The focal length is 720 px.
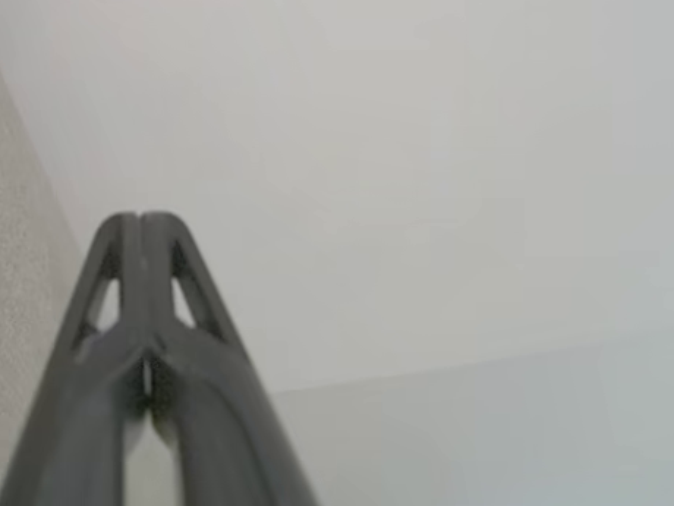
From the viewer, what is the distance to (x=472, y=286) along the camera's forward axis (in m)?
0.808

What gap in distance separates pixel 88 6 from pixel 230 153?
0.633 feet

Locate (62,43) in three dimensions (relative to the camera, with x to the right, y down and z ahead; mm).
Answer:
(-233, -179, 580)

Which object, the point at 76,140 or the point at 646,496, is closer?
the point at 76,140

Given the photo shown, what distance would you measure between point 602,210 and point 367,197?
0.207m

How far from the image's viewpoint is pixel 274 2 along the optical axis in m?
0.579

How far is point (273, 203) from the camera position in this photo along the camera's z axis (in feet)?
2.368

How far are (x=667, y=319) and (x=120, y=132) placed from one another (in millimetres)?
581

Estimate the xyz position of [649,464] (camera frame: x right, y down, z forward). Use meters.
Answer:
(0.361, 0.244, 1.037)

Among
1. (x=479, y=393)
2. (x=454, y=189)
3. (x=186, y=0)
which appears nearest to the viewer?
(x=186, y=0)

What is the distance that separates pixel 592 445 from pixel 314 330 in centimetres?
37.6

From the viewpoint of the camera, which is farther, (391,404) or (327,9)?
(391,404)

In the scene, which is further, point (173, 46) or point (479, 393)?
point (479, 393)

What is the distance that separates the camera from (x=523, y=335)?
0.858 m

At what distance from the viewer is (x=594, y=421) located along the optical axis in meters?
0.962

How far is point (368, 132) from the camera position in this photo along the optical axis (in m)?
0.673

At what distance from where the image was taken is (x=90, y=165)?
672 mm

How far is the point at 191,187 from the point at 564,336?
1.376 ft

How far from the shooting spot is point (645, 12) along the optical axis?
0.596 meters

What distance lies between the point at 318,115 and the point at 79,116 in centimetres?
21.9

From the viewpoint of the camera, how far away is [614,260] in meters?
0.783

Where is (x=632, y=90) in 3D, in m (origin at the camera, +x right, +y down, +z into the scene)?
(0.234, -0.135, 0.647)

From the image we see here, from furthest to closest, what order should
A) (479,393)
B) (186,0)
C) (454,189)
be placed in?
(479,393) > (454,189) > (186,0)
